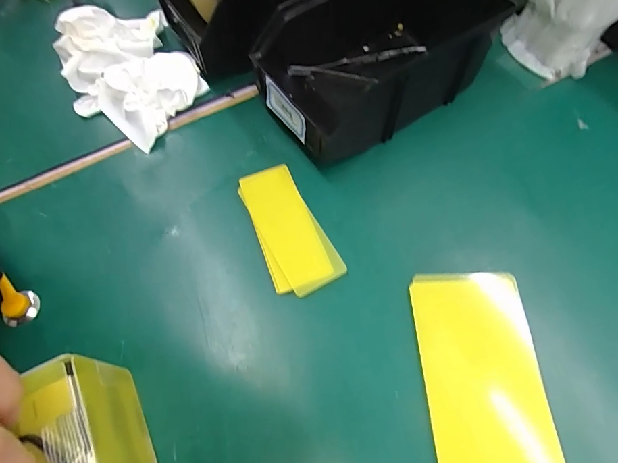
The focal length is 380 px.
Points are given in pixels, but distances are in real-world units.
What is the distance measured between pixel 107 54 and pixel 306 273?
0.915 ft

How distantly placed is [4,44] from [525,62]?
0.534 m

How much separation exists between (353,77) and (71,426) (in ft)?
1.002

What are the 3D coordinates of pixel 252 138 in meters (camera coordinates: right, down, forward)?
(-0.048, -0.078, 0.317)

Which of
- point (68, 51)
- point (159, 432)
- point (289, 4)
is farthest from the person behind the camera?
point (68, 51)

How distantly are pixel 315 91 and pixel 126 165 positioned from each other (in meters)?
0.175

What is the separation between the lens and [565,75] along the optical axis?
346 millimetres

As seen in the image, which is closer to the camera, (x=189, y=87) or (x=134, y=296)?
(x=134, y=296)

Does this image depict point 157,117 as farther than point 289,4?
Yes

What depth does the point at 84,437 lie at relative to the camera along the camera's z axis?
16.1 centimetres

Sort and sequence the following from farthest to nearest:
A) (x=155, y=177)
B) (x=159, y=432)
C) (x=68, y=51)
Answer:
1. (x=68, y=51)
2. (x=155, y=177)
3. (x=159, y=432)

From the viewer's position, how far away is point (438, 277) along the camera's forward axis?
0.265 metres

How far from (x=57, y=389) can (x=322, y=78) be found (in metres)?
0.290

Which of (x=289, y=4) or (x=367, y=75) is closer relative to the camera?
(x=289, y=4)

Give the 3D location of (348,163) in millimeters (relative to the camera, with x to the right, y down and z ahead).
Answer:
(32, -57, 320)

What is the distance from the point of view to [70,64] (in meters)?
0.349

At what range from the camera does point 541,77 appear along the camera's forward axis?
34.2 cm

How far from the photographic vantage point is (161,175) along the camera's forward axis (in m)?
0.308

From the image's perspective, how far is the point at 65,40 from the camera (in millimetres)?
335

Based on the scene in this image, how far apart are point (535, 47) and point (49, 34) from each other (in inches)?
19.50

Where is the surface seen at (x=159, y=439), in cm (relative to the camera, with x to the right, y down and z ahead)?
(-9.9, 13.7, 24.5)

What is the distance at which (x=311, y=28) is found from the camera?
305mm

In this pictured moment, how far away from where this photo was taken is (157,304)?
267mm
